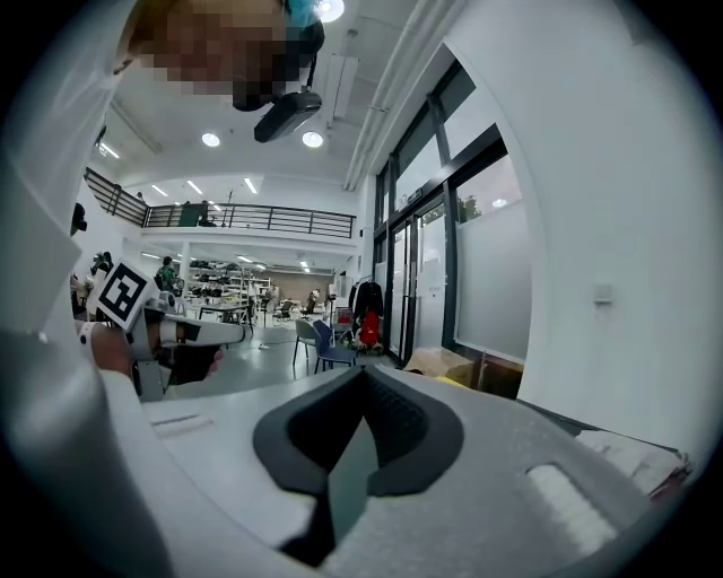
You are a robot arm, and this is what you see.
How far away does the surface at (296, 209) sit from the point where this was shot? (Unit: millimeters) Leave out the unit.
4850

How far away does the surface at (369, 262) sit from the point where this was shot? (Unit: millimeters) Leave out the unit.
4174

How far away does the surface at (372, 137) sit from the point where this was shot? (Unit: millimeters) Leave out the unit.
3269

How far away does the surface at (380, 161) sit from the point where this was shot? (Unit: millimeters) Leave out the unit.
3837

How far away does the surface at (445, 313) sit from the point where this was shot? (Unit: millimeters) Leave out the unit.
1713

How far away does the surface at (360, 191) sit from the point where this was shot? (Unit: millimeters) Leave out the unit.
4962

